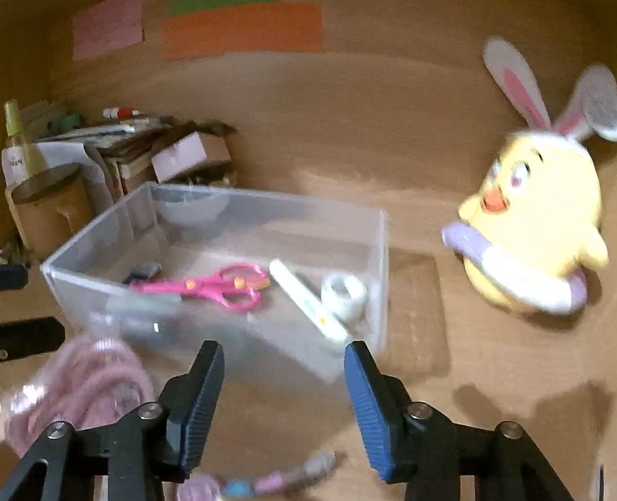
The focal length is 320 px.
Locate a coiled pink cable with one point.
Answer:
(91,389)

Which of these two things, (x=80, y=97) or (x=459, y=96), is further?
(x=80, y=97)

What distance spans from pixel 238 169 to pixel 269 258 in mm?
146

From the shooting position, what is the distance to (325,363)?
6.90 inches

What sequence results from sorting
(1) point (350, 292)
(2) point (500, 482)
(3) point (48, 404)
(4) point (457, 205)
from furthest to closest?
(4) point (457, 205) > (1) point (350, 292) > (3) point (48, 404) > (2) point (500, 482)

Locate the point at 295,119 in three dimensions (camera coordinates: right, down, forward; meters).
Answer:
(-0.014, -0.157, 0.360)

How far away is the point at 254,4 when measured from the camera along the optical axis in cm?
28.5

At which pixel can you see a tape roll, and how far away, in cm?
[342,293], 27.2 cm

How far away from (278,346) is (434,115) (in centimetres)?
30.2

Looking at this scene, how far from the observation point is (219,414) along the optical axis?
0.19 meters

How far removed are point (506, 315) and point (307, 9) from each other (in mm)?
385

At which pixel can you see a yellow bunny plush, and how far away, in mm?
(542, 233), 212 mm

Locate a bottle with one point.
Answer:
(16, 140)

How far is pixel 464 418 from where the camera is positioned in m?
0.19

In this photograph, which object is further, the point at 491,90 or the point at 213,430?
the point at 491,90

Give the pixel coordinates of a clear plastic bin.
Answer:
(371, 249)

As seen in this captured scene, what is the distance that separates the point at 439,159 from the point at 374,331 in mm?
264

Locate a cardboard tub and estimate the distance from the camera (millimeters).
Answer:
(50,213), 247 millimeters

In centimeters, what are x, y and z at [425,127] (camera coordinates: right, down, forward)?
(13.6, -14.2, 33.2)

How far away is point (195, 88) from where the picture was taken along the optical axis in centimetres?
35.5

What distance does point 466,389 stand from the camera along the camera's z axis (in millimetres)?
210

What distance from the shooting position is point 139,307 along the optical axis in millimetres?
185

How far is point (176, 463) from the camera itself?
5.6 cm
